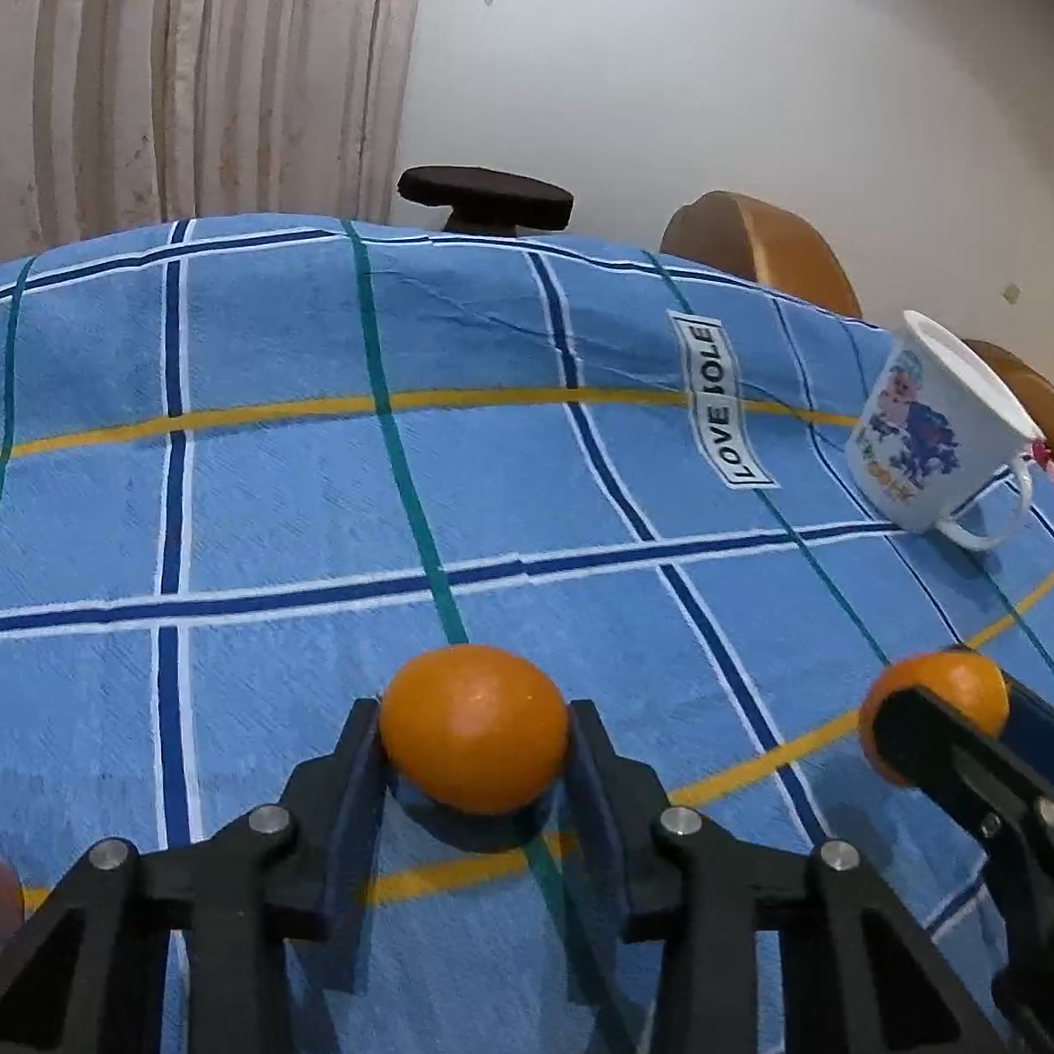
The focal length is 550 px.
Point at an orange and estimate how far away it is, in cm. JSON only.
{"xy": [471, 722], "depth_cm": 10.1}
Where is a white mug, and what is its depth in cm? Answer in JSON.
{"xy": [908, 459], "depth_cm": 21.0}
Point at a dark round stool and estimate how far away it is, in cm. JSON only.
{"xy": [490, 201], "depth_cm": 150.7}
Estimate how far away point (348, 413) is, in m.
0.192
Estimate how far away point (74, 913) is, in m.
0.050
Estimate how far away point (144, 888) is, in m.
0.062
